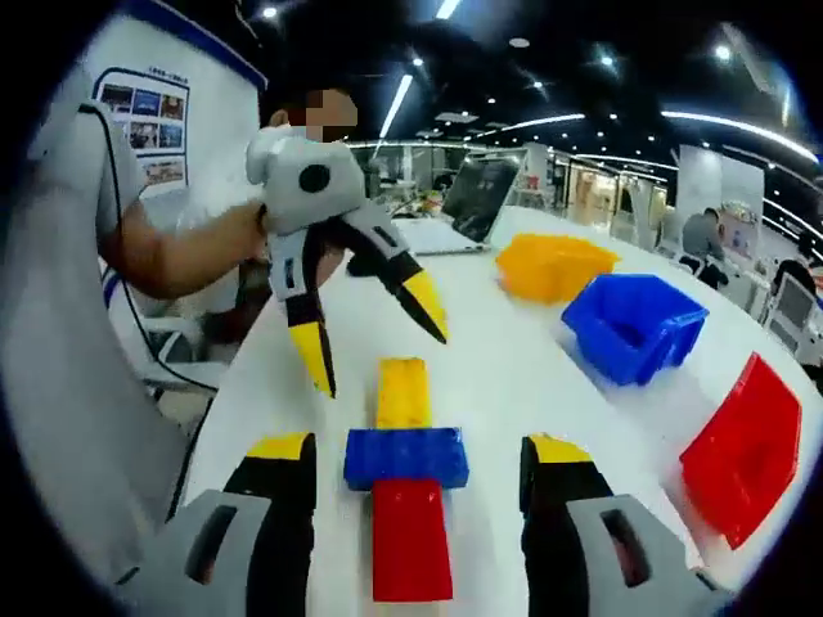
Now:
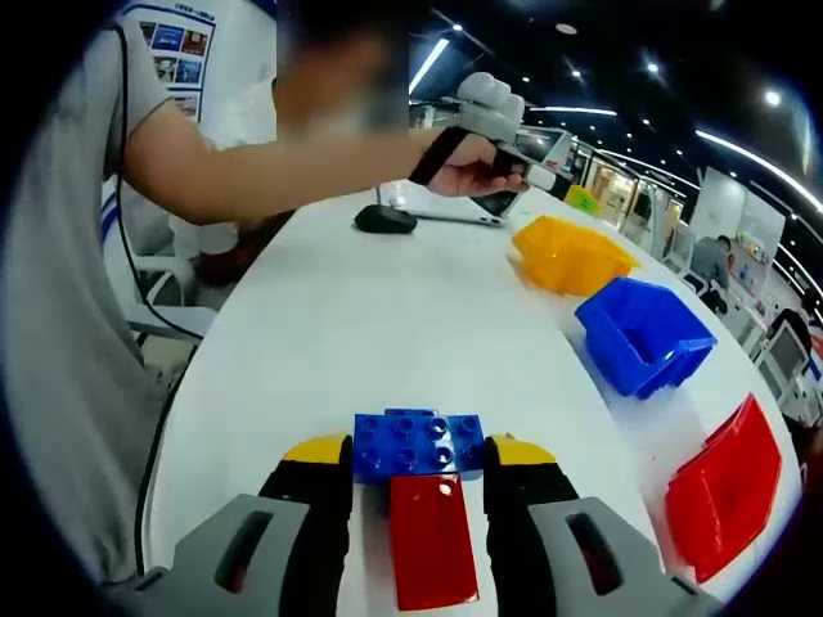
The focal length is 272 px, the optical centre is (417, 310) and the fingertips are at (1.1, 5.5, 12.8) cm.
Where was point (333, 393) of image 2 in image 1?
[340, 423]
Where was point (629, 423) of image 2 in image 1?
[634, 409]
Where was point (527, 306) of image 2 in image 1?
[516, 320]
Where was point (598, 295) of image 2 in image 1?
[581, 295]
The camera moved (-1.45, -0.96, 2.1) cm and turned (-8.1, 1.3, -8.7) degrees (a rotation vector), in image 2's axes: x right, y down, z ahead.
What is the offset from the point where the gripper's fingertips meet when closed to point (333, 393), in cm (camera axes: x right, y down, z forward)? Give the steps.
In image 1: (340, 423)
Lens distortion: too large to triangulate
Estimated depth ~ 17.5 cm
Right of the camera ~ -5.8 cm
Down from the camera ~ 5.8 cm
From the fingertips = (right, down, depth) - fingertips = (-5.8, 5.8, 17.5) - (1.1, 5.5, 12.8) = (-6.9, 0.3, 4.7) cm
If I closed now, would that point be between the fingertips? no
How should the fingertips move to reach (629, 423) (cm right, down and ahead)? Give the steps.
In image 1: (634, 409)
Lens distortion: too large to triangulate
Estimated depth ~ 17.5 cm
Right of the camera ~ 19.3 cm
Down from the camera ~ 10.3 cm
From the fingertips = (right, down, depth) - fingertips = (19.3, 10.3, 17.5) - (1.1, 5.5, 12.8) = (18.2, 4.8, 4.7) cm
If I closed now, would that point be between the fingertips? no
